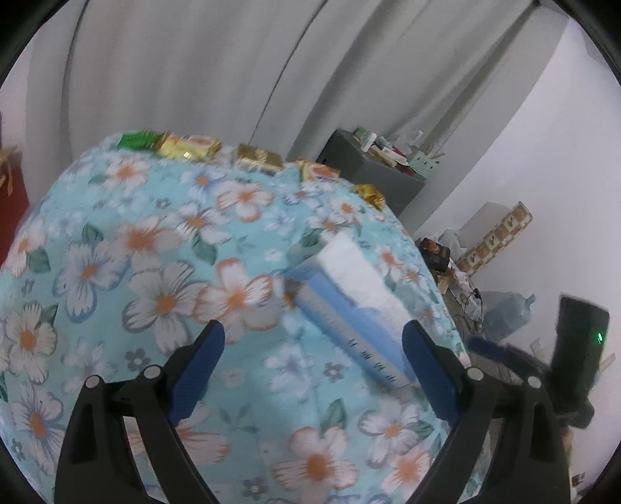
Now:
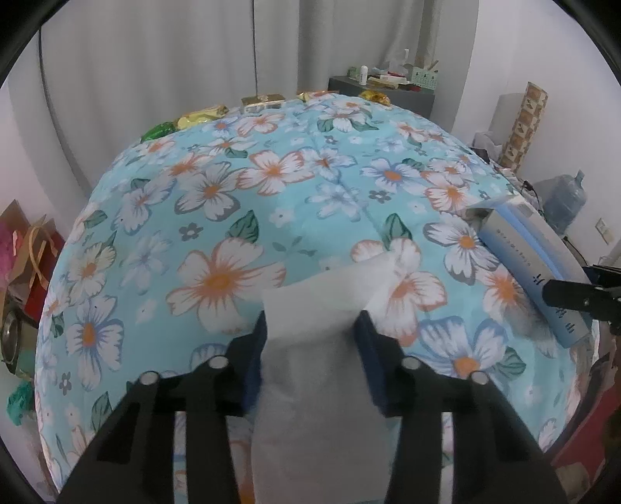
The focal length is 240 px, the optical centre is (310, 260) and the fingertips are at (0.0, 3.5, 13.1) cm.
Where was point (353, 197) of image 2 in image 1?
[308, 368]
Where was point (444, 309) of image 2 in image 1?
[350, 489]
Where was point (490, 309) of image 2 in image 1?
[384, 487]
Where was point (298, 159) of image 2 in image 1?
[267, 287]
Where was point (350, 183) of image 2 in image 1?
[309, 348]
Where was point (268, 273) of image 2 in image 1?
[211, 443]
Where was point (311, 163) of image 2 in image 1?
[278, 300]
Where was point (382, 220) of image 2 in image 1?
[326, 405]
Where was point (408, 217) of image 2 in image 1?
[351, 401]
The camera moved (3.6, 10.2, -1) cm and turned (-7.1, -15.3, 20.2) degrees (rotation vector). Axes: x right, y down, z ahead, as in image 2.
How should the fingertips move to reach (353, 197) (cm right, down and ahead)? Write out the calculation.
In image 1: (308, 368)
Lens distortion: too large to triangulate
Depth ≈ 18.4 cm
Right of the camera ≈ 3.4 cm
Down from the camera ≈ -5.1 cm
From the fingertips = (right, down, depth) − fingertips = (3.4, -5.1, 18.4) − (0.0, 3.5, 13.1) = (3.4, -8.6, 5.3) cm
Between the fingers? no
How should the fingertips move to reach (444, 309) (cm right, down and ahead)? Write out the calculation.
In image 1: (350, 489)
Lens distortion: too large to triangulate
Depth ≈ 12.3 cm
Right of the camera ≈ 7.9 cm
Down from the camera ≈ 2.8 cm
From the fingertips = (right, down, depth) − fingertips = (7.9, 2.8, 12.3) − (0.0, 3.5, 13.1) = (7.9, -0.7, -0.8) cm
Between the fingers? no
